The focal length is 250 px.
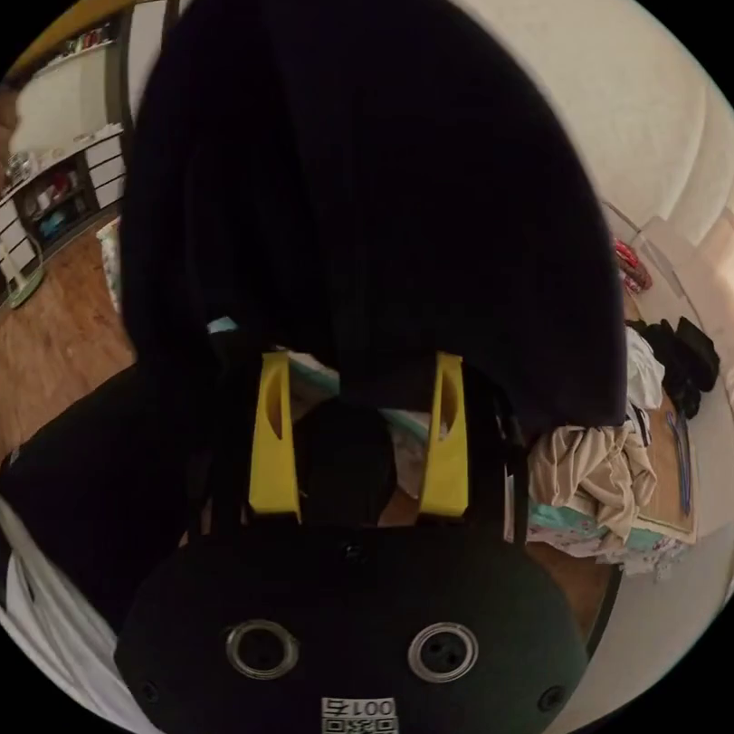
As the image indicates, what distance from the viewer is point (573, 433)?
0.30 m

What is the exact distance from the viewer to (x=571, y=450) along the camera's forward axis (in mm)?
289

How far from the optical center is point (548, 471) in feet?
0.91

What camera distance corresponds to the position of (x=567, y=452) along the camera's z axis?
28.8cm
